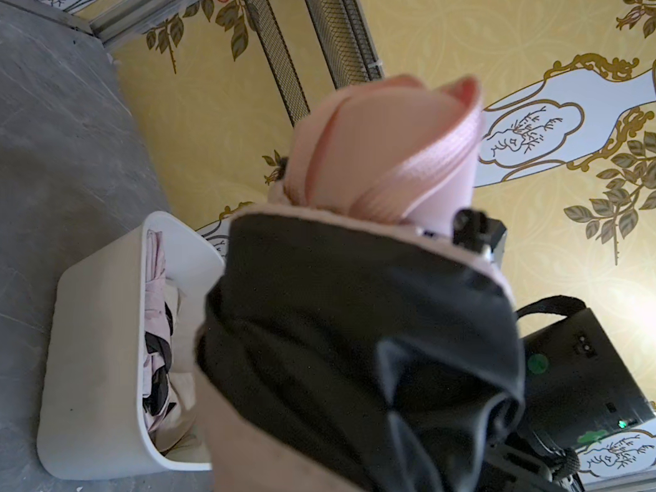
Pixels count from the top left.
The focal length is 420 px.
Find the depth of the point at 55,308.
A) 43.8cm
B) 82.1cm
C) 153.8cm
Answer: A
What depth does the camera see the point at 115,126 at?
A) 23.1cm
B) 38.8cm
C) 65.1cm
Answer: C
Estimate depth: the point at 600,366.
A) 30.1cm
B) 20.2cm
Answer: B
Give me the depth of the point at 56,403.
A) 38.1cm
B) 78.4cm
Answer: A
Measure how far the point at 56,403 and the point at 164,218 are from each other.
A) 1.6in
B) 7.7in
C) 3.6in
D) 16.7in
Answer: B
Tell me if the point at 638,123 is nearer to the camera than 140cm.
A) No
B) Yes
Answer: B
